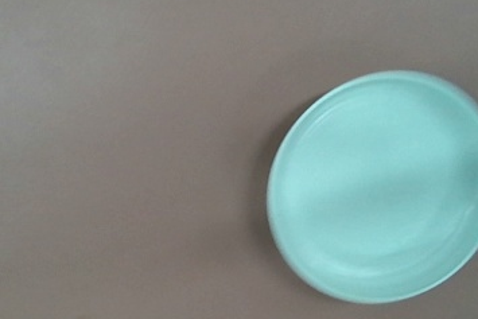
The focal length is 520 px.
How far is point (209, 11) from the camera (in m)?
0.424
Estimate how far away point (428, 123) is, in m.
0.443
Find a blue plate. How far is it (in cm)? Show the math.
Pixel: (385, 183)
Edges: (298, 274), (471, 101)
Apparent size = sqrt((471 - 298)^2 + (274 - 101)^2) = 245 px
Actual size ≈ 20.2 cm
Distance from the camera = focal length * actual size / apparent size = 520 * 20.2 / 245 = 42.9 cm
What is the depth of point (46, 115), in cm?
44.0
